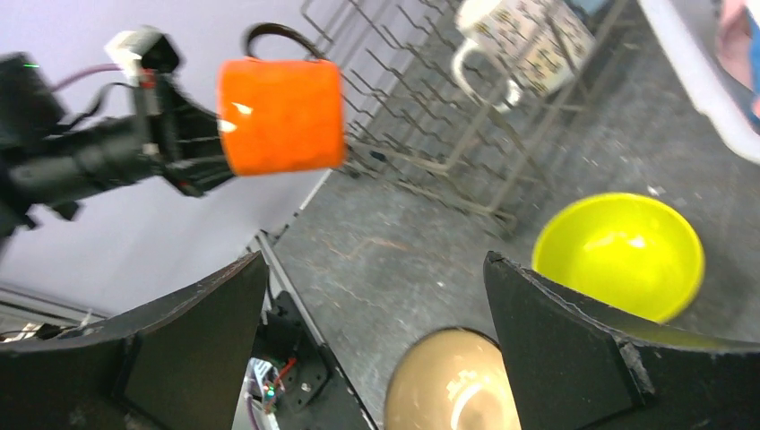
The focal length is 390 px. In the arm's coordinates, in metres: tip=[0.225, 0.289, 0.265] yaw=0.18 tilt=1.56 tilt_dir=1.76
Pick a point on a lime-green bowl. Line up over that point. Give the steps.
Lime-green bowl: at (618, 250)
Spot straight below the gripper: (579, 392)
Error right in the image ~ 0.068 m
Error up in the image ~ 0.100 m
Image right, in the arm's axes = (cos(yaw), sin(yaw)) = (cos(0.18), sin(0.18)) = (0.984, 0.179)
Image up, in the arm's axes = (-sin(yaw), cos(yaw)) = (-0.179, 0.984)
Move = error right * image right + error up * image up = 0.068 * (0.984, 0.179) + 0.100 * (-0.179, 0.984) = (0.049, 0.111) m
Target = tip + move = (0.225, 0.289) + (0.049, 0.111) = (0.274, 0.400) m
Length of the move = sqrt(0.049**2 + 0.111**2) = 0.121 m
Already lined up (within 0.02 m)? 0.121 >= 0.02, so no
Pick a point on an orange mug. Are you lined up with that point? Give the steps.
Orange mug: at (280, 102)
Spot straight below the gripper: (579, 392)
Error right in the image ~ -0.073 m
Error up in the image ~ 0.150 m
Image right, in the arm's axes = (cos(yaw), sin(yaw)) = (cos(0.18), sin(0.18)) = (0.984, 0.179)
Image up, in the arm's axes = (-sin(yaw), cos(yaw)) = (-0.179, 0.984)
Move = error right * image right + error up * image up = -0.073 * (0.984, 0.179) + 0.150 * (-0.179, 0.984) = (-0.099, 0.135) m
Target = tip + move = (0.225, 0.289) + (-0.099, 0.135) = (0.126, 0.424) m
Length of the move = sqrt((-0.099)**2 + 0.135**2) = 0.167 m
Lined up (within 0.02 m)? 0.167 >= 0.02, so no
